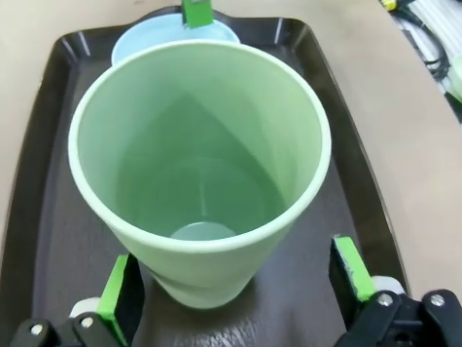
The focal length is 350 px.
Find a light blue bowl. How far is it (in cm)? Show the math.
Pixel: (165, 28)
Endpoints: (115, 44), (225, 25)
Apparent span = √((225 - 115)² + (44 - 25)²) = 112 px
True span ≈ 10.2 cm
Depth = focal length · true span / apparent span = 350 · 10.2 / 112 = 31.9 cm
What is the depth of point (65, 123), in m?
0.322
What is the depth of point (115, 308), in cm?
9.5
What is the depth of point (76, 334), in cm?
8.3
